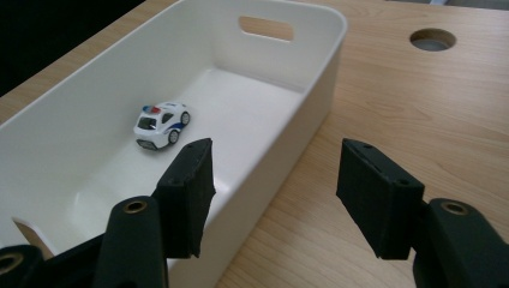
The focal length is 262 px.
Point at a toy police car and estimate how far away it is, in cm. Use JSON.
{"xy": [161, 125], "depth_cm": 26.8}
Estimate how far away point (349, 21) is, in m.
0.376
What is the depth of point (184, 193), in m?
0.070
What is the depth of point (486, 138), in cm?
22.7
